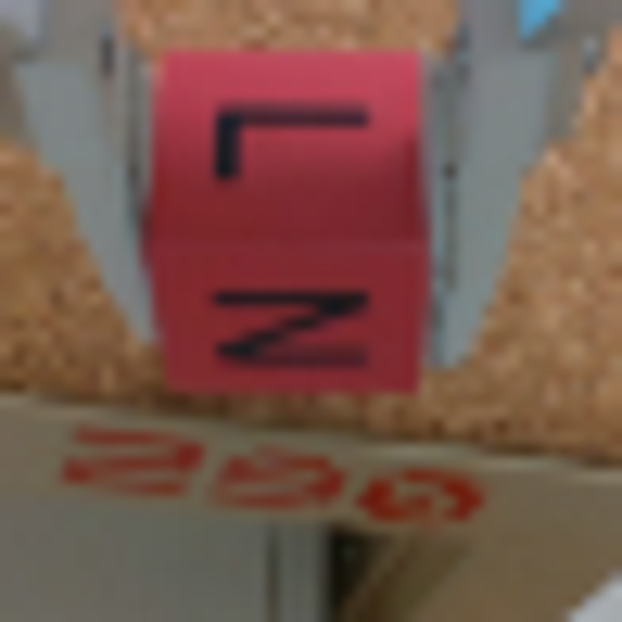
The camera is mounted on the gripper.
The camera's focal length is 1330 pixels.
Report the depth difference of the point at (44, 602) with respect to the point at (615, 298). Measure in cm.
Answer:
5.5 cm
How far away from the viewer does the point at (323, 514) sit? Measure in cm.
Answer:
26.0 cm
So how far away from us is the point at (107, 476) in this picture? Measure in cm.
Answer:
24.7 cm
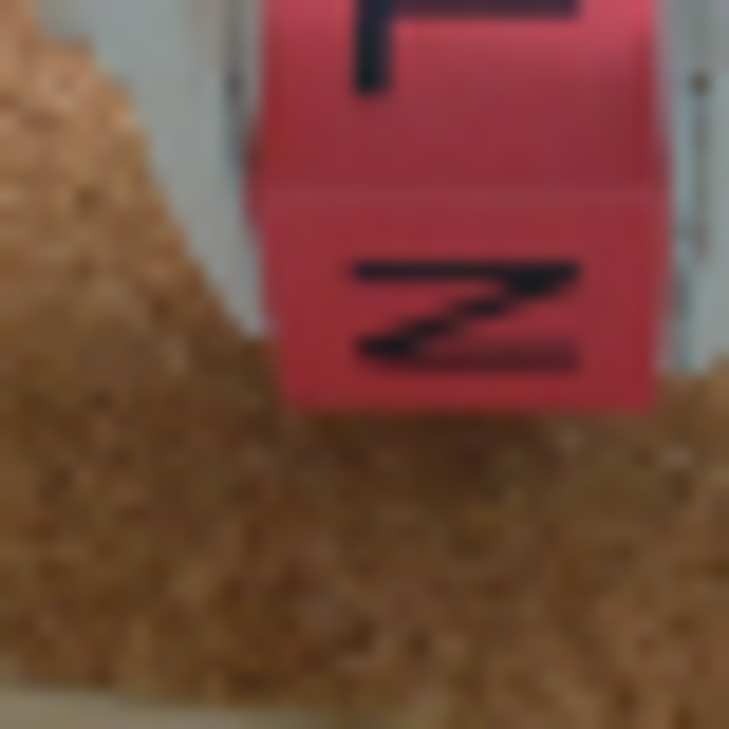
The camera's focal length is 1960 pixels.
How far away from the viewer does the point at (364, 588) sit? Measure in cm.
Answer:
19.0 cm
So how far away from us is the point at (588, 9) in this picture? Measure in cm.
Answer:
19.0 cm
